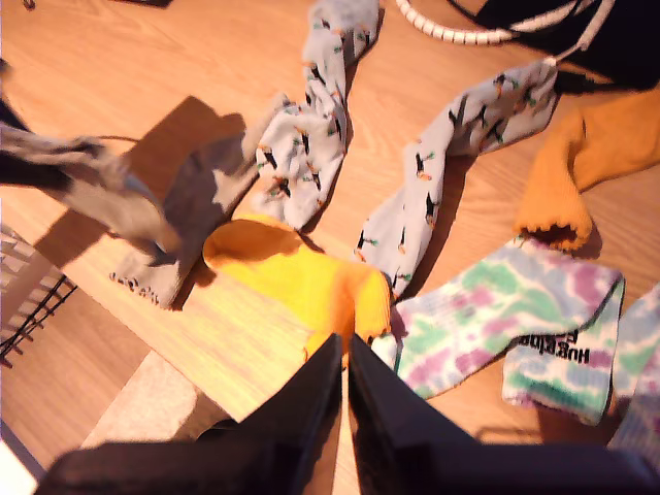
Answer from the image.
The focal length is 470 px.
camera depth of the point at (40, 387) (inches): 50.8
direct distance the point at (41, 314)–the point at (113, 347) (inches): 11.0
3D distance between the point at (40, 387) and the point at (8, 58) (inches): 39.3
Euclidean distance the point at (533, 340) to the point at (463, 177) (inches): 6.2
